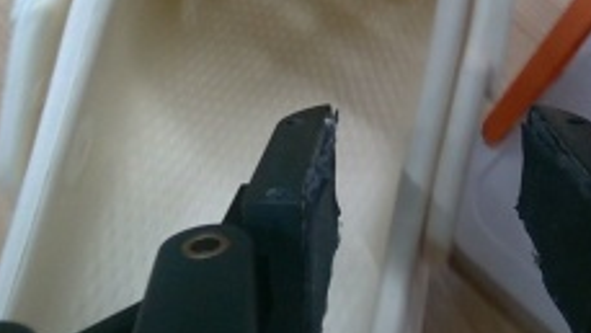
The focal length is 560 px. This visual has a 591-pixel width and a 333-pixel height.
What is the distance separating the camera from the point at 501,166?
0.158 m

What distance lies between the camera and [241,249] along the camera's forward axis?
0.237ft

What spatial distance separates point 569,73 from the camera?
0.165 metres

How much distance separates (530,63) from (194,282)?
10.9 cm

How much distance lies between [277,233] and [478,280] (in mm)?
98

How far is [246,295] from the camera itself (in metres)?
0.065

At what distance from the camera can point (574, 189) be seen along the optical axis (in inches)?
2.98

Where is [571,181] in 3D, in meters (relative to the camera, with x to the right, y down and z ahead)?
(0.040, 0.002, 0.076)

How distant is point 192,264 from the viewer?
0.071 meters

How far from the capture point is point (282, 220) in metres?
0.074

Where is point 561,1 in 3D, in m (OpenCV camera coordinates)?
(0.093, -0.058, 0.182)

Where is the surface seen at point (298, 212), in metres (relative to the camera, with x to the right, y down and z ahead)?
(0.001, 0.006, 0.073)

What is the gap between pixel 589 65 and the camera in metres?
0.165

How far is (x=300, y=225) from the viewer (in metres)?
0.074
